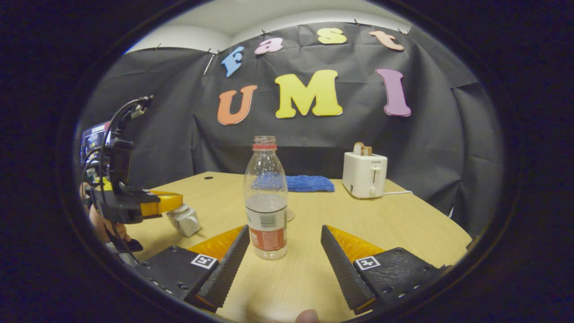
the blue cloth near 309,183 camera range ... 60.1 cm
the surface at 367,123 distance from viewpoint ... 59.5 cm
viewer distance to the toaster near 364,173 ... 44.2 cm
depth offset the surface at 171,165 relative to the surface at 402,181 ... 30.6 cm
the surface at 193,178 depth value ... 75.8 cm
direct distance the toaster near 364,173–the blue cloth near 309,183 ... 24.2 cm
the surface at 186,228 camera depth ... 22.5 cm
